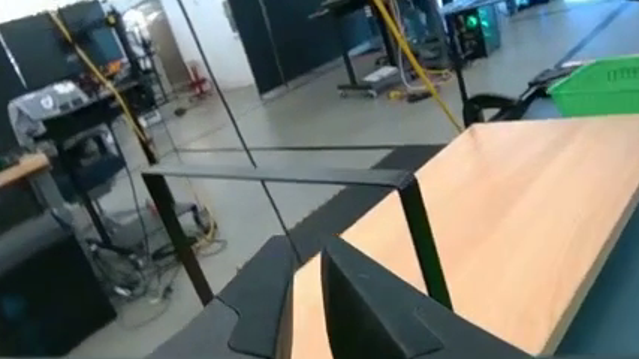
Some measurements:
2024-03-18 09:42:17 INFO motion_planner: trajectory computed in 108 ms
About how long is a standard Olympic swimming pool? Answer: A standard Olympic swimming pool is 50 metres long.
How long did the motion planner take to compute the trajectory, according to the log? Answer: 108 ms
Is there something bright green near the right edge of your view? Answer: Yes, there is a bright green plastic container near the right edge.
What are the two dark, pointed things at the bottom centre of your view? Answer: They are the fingers of my gripper.
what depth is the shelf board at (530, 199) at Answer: About 0.40 m.
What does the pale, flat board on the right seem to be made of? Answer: It seems to be made of light-coloured wood.
